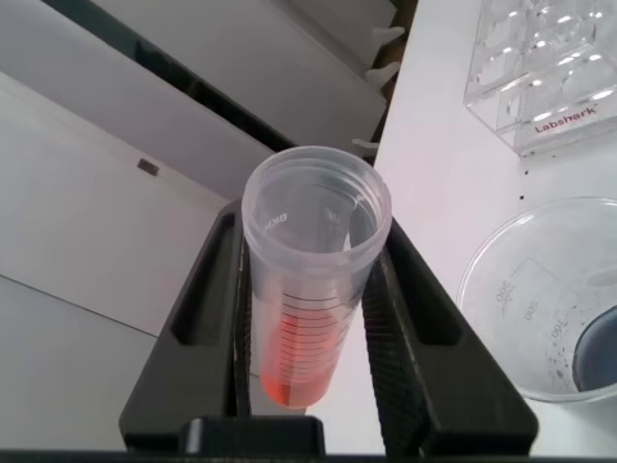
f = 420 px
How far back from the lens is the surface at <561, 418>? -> 0.237 m
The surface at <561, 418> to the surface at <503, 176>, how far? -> 0.179 m
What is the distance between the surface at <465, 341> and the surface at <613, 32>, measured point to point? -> 0.346 m
